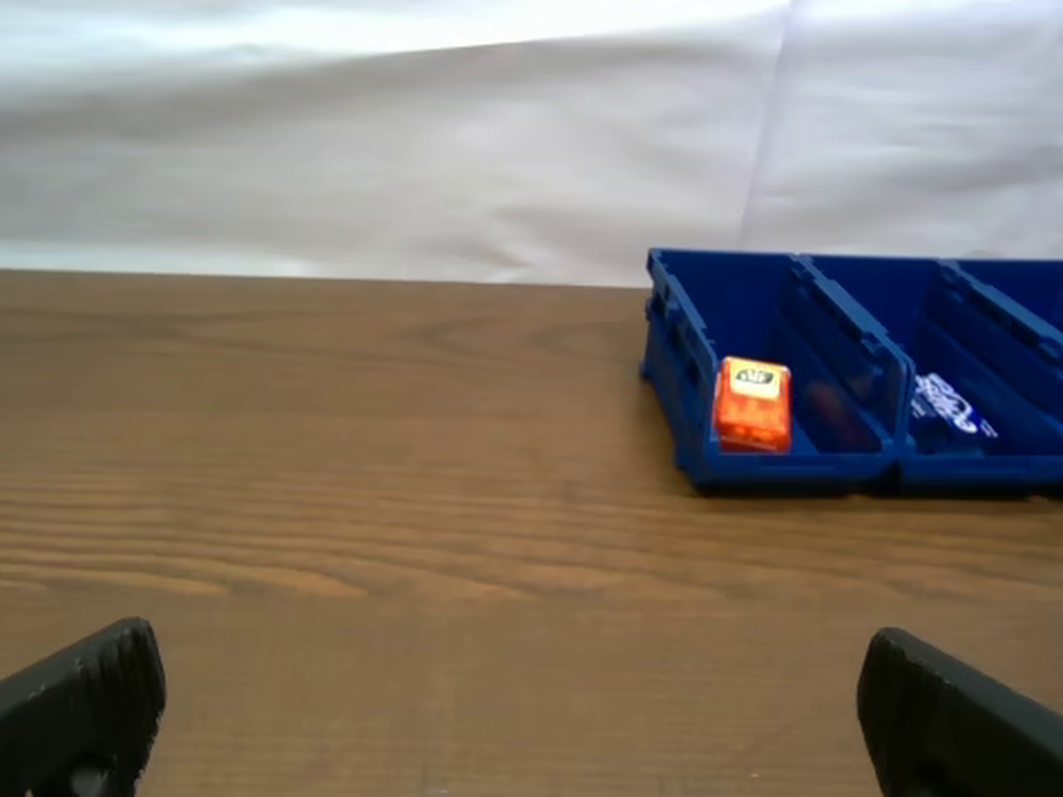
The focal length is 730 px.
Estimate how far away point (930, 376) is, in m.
0.437
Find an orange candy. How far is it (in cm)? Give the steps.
Position in the image: (751, 387)
Edges: (715, 403), (789, 406)
Apparent size = √((789 - 715)² + (406 - 403)²) = 74 px
True size ≈ 3.9 cm
Distance = focal length × true size / apparent size = 730 × 3.9 / 74 = 38.5 cm
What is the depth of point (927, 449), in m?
0.406
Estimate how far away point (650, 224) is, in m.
0.589
